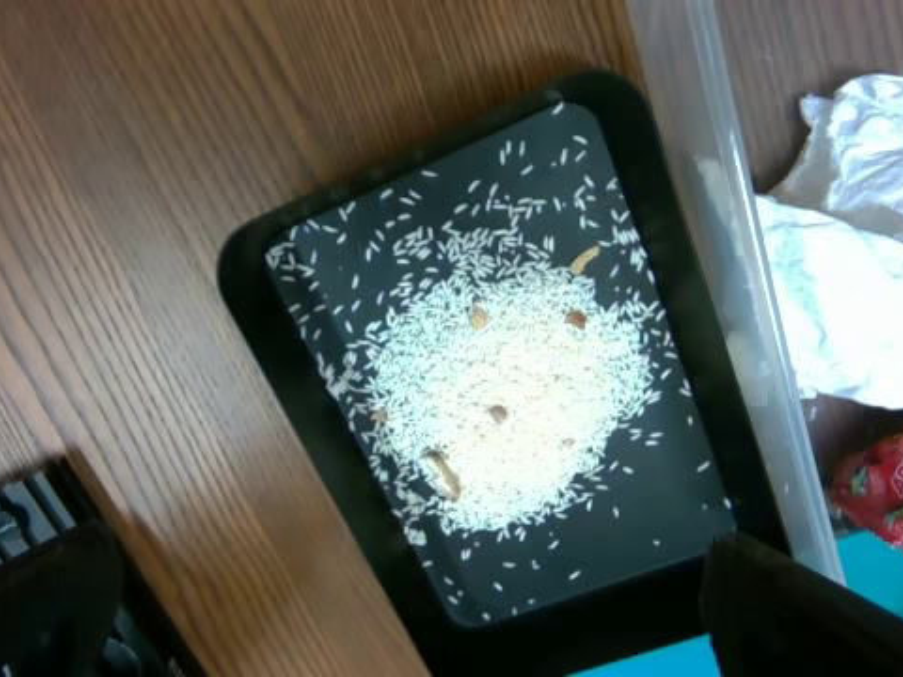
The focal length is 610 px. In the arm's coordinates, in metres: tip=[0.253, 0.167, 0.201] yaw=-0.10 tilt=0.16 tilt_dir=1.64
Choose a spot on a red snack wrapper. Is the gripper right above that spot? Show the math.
Red snack wrapper: pixel (894, 478)
Spot straight below the gripper: (430, 278)
Offset right in the picture ≈ 0.215 m
Offset up in the picture ≈ -0.083 m
Picture right, in the arm's axes = (cos(yaw), sin(yaw)) = (cos(-0.10), sin(-0.10)) = (0.995, -0.100)
Picture up, in the arm's axes = (-sin(yaw), cos(yaw)) = (0.100, 0.995)
Move = offset right × picture right + offset up × picture up = 0.215 × (0.995, -0.100) + (-0.083) × (0.100, 0.995) = (0.206, -0.104) m
New position = tip + move = (0.253, 0.167) + (0.206, -0.104) = (0.459, 0.063) m
Length of the move = √(0.206² + (-0.104)²) = 0.231 m
Lined up (within 0.02 m)? 0.231 ≥ 0.02, so no
